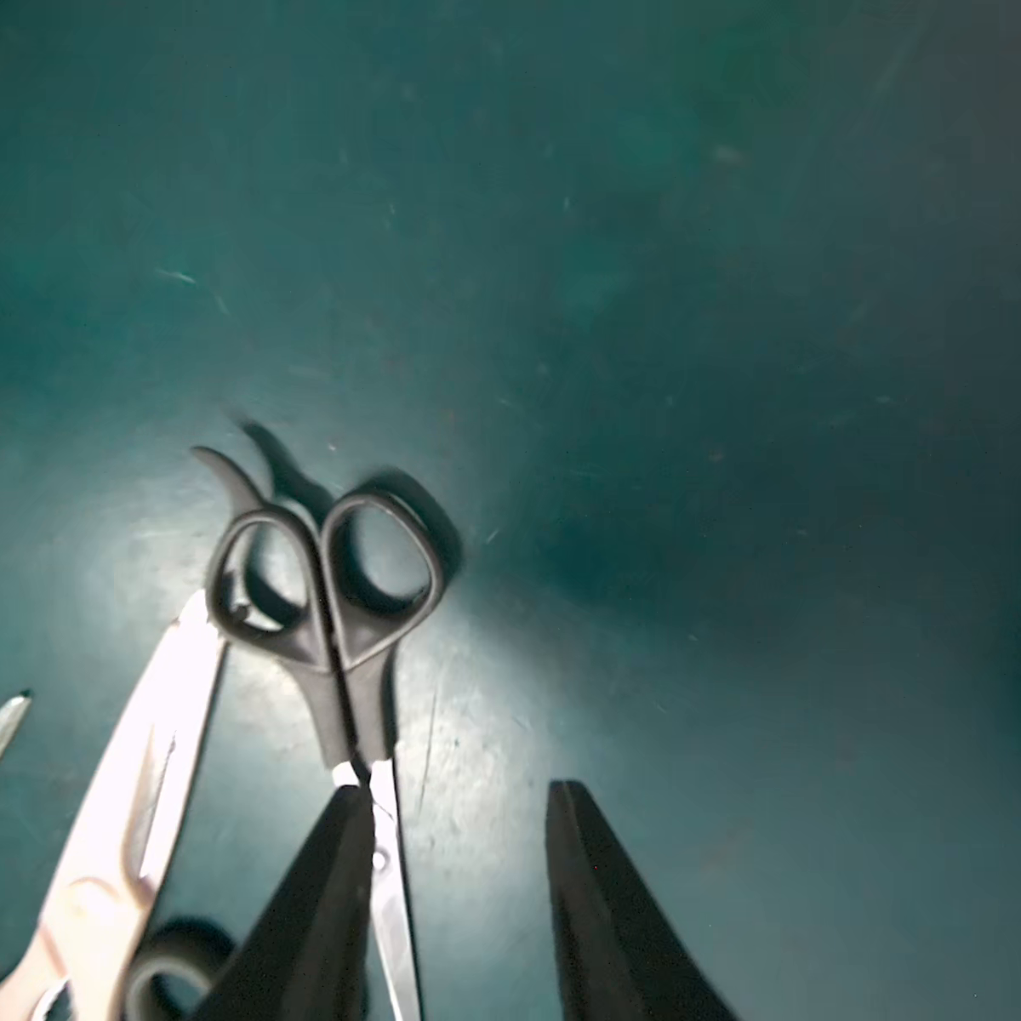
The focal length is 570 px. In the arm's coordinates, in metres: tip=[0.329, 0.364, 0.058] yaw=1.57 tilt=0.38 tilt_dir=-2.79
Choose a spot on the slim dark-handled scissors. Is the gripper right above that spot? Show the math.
Slim dark-handled scissors: pixel (333, 643)
Spot straight below the gripper: (474, 712)
Gap right in the picture ≈ -0.034 m
Gap up in the picture ≈ 0.015 m
Picture right, in the arm's axes = (cos(yaw), sin(yaw)) = (cos(1.57), sin(1.57)) = (0.001, 1.000)
Picture up, in the arm's axes = (-sin(yaw), cos(yaw)) = (-1.000, 0.001)
Move = gap right * picture right + gap up * picture up = -0.034 * (0.001, 1.000) + 0.015 * (-1.000, 0.001) = (-0.015, -0.034) m
New position = tip + move = (0.329, 0.364) + (-0.015, -0.034) = (0.314, 0.330) m
Length of the move = sqrt((-0.015)^2 + (-0.034)^2) = 0.037 m
Lined up (within 0.02 m)? 0.037 >= 0.02, so no
